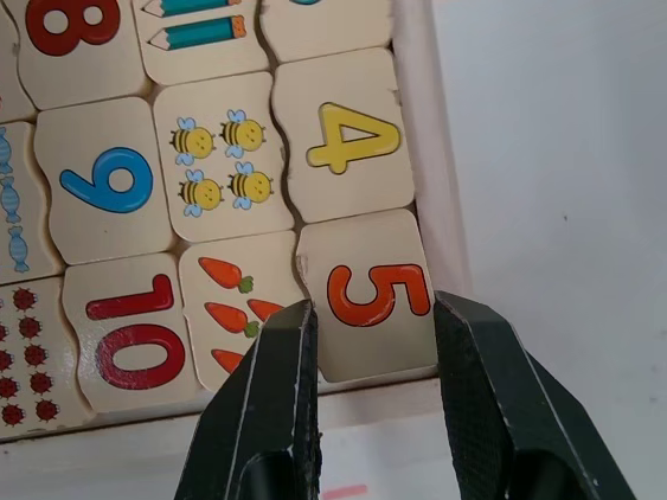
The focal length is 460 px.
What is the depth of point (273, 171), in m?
0.105
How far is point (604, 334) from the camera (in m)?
0.110
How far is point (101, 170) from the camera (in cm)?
10.5
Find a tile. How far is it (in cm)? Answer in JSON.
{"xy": [220, 142], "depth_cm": 10.4}
